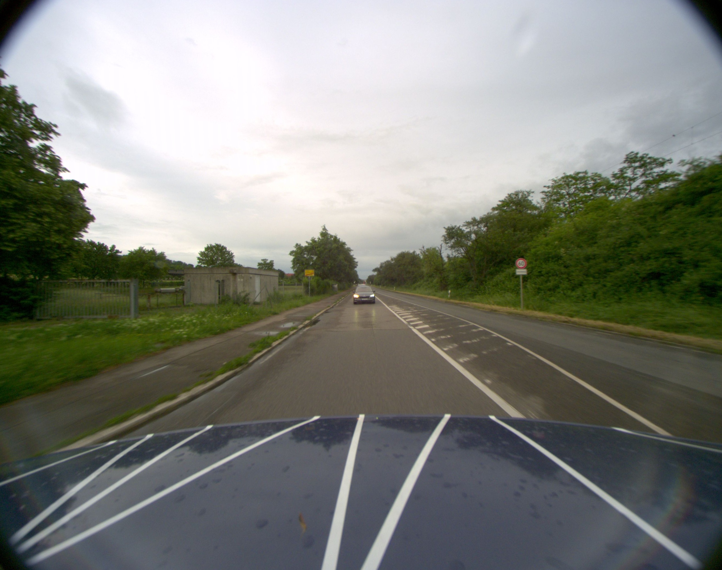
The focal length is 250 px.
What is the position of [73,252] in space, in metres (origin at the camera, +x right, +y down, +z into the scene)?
(-14.40, -1.77, 12.65)

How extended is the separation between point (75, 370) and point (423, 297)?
2489 centimetres

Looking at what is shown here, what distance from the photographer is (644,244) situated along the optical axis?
36.9 feet

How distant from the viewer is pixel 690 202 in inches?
510

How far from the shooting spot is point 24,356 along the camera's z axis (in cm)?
504

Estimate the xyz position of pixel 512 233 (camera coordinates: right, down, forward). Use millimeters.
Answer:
(13664, -4972, 23141)

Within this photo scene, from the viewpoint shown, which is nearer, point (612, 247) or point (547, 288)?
point (612, 247)

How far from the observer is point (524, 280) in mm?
19981

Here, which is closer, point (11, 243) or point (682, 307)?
point (682, 307)

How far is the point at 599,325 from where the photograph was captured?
8795mm

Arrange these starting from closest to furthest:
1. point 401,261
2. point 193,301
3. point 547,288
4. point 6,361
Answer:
point 6,361
point 547,288
point 193,301
point 401,261

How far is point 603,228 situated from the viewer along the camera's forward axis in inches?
562

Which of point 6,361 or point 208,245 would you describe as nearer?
point 6,361

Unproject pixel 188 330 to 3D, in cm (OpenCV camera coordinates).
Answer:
(-620, 152, 904)

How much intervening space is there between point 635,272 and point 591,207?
11107mm

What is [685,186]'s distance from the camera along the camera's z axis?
12106 mm

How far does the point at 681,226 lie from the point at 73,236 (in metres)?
28.3

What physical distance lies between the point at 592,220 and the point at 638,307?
11.5 meters

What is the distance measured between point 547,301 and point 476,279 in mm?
10221

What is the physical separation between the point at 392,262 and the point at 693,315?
60896mm

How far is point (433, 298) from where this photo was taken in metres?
26.2

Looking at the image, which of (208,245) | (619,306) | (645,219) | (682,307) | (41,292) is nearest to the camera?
(682,307)

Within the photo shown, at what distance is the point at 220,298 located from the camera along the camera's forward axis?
74.3 feet
